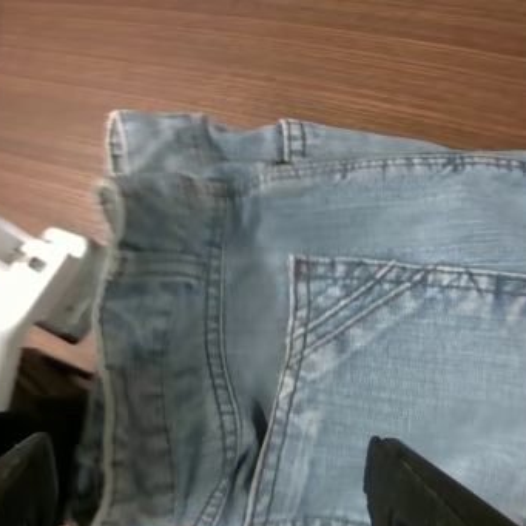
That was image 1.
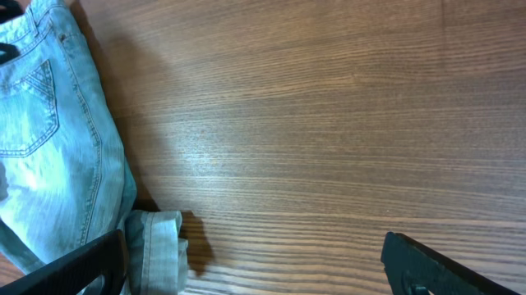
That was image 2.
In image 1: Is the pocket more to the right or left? right
